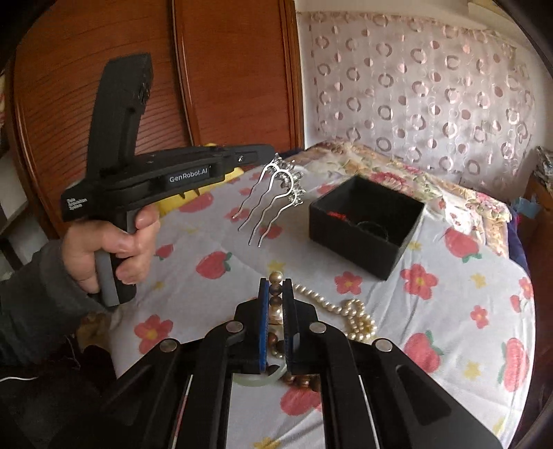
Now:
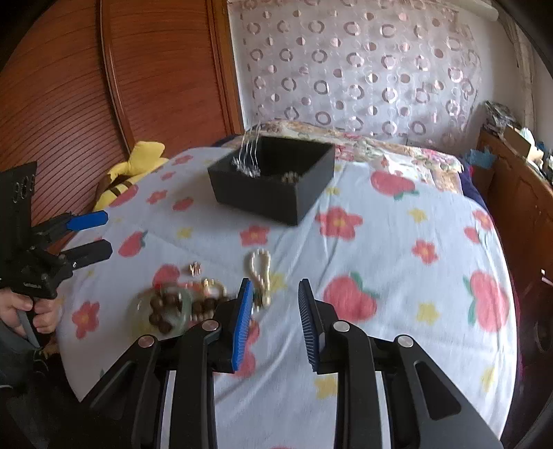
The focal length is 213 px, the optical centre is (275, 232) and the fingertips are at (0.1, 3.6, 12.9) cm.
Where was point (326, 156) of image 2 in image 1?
[418, 218]
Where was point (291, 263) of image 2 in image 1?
[380, 316]
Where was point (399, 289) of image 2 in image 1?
[457, 349]
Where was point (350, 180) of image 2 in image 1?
[428, 236]
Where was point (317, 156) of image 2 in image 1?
[414, 217]
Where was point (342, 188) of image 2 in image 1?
[422, 243]
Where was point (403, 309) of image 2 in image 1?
[456, 366]
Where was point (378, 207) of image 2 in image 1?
[450, 268]
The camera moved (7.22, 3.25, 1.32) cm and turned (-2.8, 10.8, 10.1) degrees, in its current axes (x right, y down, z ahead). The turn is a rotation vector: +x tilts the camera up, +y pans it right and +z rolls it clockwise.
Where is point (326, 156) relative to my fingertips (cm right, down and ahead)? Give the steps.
Same point in image 1: (418, 218)
Lens distortion: too large to triangulate
Depth: about 25.1 cm
Right of the camera: about 6.4 cm
Down from the camera: about -9.5 cm
Offset = (right, down, depth) - fingertips = (6.4, -9.5, 25.1) - (0.1, 3.6, 12.9) = (6.3, -13.1, 12.2) cm
Would the fingertips close on that exact spot? no
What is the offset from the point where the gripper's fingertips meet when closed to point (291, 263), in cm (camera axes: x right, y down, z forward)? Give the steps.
Same point in image 1: (380, 316)
Lens distortion: too large to triangulate
Depth: about 20.6 cm
Right of the camera = (x - centre x) * depth / focal length = (291 - 275) * 20.6 / 213 = 1.5 cm
Down from the camera = (y - centre y) * depth / focal length = (263 - 232) * 20.6 / 213 = 3.0 cm
Offset = (right, down, depth) - fingertips = (1.5, 3.0, 20.6) - (0.1, 3.6, 12.9) = (1.4, -0.6, 7.7) cm
Would the fingertips close on that exact spot? no
